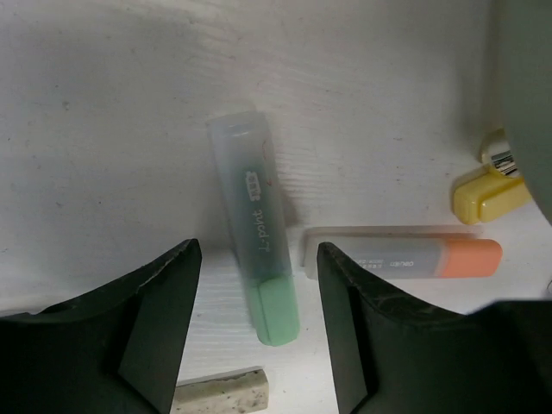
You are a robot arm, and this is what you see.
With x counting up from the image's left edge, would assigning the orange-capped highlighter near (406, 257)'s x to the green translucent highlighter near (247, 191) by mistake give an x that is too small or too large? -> Too large.
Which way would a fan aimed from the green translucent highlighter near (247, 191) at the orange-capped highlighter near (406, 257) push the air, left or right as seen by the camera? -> Right.
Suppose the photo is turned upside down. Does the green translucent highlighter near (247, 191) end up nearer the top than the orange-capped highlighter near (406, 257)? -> No.
